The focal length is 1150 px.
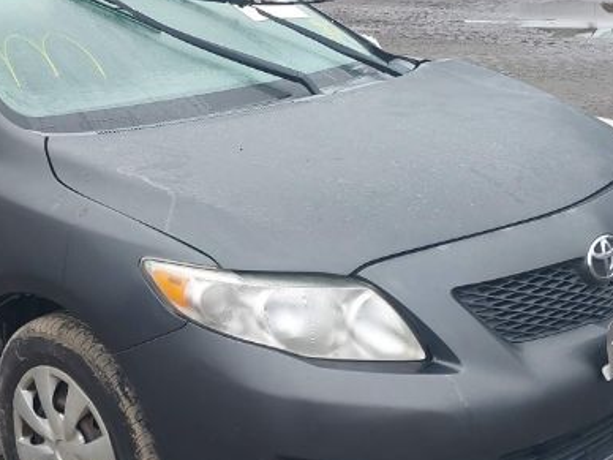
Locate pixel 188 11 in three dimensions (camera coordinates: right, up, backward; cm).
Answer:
(-42, 78, -409)

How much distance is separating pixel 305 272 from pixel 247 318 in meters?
0.17

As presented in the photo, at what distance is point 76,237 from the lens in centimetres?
290

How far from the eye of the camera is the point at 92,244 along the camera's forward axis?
9.39 ft

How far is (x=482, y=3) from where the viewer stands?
16.4 meters

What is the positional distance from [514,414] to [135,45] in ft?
6.04

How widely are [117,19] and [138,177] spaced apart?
1072 millimetres

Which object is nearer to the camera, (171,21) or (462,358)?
(462,358)

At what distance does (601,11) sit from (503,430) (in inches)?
506

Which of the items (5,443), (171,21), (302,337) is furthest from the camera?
(171,21)

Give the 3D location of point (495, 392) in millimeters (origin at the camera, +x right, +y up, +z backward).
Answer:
(428, -371, -2646)

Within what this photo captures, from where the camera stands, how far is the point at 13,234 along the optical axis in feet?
10.00

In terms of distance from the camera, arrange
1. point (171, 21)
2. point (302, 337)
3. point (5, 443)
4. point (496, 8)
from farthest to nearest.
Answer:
point (496, 8) → point (171, 21) → point (5, 443) → point (302, 337)

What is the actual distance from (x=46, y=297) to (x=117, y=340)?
1.03 feet

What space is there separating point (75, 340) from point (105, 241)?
0.28 m

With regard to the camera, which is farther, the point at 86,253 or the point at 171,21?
the point at 171,21

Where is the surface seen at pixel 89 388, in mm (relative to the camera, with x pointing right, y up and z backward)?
(-550, -400, -2873)

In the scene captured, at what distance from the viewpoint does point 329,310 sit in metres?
2.65

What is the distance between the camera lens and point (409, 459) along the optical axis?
259cm

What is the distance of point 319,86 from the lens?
3898 millimetres

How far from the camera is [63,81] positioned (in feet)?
11.5

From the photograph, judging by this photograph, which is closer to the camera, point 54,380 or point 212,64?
point 54,380

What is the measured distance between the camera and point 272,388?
2569 millimetres
